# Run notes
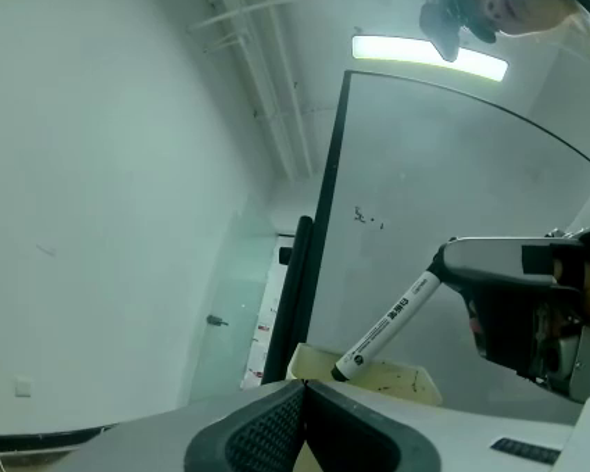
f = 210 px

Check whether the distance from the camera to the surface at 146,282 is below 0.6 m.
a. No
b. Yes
a.
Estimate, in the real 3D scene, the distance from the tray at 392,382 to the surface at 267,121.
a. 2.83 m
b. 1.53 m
a.
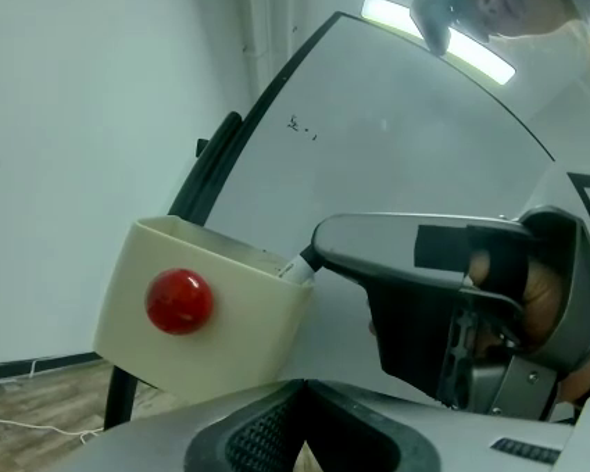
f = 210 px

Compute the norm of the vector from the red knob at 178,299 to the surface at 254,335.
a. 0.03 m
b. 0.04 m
b.
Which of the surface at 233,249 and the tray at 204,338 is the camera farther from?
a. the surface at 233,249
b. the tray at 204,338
a.
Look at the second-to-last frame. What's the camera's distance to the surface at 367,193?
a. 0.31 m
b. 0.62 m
a.
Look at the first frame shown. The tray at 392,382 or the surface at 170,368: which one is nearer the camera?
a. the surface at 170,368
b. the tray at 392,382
b.
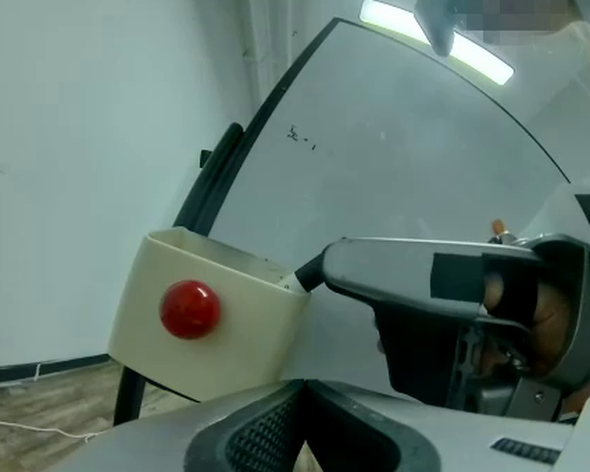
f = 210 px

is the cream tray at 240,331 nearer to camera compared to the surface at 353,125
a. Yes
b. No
a.
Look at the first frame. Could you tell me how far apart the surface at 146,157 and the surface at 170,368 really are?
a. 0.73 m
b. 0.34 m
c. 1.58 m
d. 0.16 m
c.
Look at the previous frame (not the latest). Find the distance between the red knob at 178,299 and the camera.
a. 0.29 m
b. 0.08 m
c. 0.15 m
b.
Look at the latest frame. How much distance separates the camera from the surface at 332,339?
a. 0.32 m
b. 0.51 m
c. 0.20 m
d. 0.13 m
c.
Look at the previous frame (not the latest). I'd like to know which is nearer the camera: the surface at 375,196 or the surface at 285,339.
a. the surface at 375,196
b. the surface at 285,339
b.
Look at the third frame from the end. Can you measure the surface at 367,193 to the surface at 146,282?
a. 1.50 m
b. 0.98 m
a.
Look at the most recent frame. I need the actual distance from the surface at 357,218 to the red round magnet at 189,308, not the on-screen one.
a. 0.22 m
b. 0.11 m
a.
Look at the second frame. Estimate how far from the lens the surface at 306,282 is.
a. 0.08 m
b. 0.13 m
b.
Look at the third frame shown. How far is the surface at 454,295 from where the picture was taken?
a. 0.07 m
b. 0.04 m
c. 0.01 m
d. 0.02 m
a.
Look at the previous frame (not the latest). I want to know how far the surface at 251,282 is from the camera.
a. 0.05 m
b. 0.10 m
b.
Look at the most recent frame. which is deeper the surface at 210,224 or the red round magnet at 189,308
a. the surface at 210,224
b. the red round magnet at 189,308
a.
